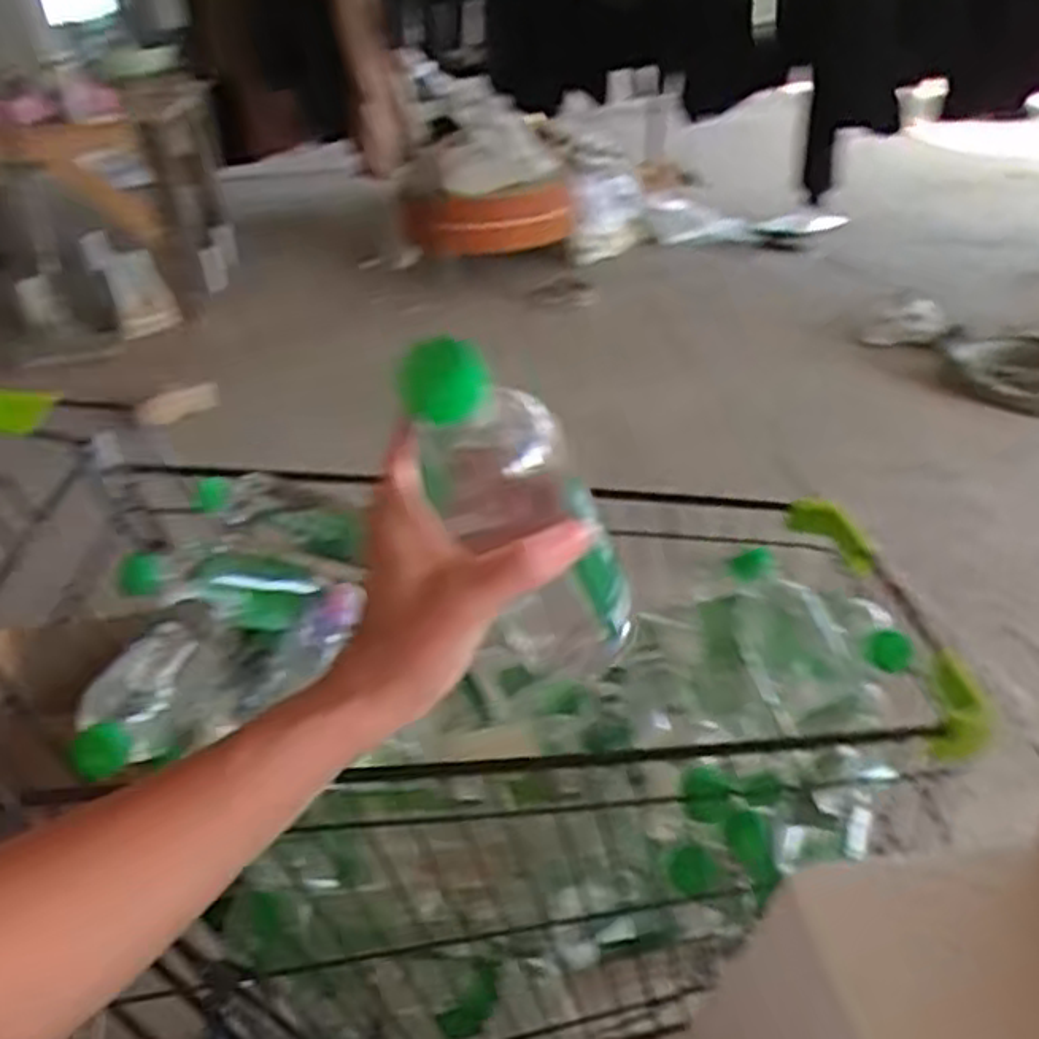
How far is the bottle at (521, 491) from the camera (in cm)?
44.4
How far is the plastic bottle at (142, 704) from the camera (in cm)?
71.7
